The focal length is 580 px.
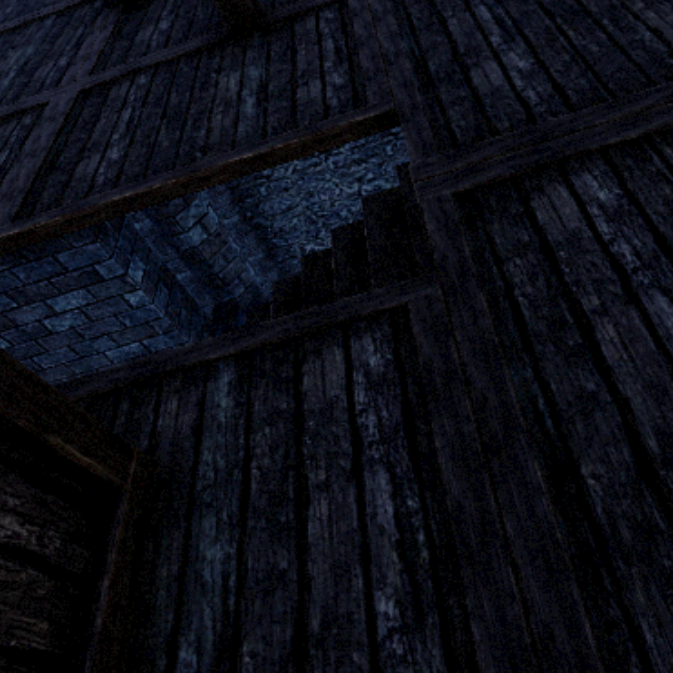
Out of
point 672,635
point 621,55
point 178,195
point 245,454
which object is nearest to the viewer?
point 672,635

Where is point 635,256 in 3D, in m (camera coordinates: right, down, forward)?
(1.27, -0.34, 2.32)

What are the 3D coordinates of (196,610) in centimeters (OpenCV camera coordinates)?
(-46, 92, 218)

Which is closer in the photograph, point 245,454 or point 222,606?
point 222,606

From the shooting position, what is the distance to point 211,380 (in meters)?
2.78

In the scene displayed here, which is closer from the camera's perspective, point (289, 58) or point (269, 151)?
point (269, 151)

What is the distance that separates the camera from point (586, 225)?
8.24 ft

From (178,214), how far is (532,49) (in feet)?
10.2

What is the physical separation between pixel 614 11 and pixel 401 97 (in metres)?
1.52

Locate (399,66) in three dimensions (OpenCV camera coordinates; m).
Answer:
(0.45, -1.90, 3.84)

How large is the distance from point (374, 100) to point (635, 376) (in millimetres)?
2517

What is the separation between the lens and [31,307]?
4.95 m

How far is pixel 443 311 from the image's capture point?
2.49 m

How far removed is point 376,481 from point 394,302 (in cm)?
81

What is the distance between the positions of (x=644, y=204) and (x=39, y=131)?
5.01 m

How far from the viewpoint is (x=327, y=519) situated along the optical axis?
86.0 inches

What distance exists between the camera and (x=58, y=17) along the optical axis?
296 inches

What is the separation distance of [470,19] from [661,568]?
3.79 metres

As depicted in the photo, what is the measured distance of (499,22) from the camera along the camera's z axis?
3.81m

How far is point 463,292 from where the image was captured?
2.50 meters

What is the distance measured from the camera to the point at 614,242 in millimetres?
2404

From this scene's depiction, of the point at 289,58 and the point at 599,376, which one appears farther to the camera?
the point at 289,58

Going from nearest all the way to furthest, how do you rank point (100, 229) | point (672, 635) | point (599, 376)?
point (672, 635) < point (599, 376) < point (100, 229)
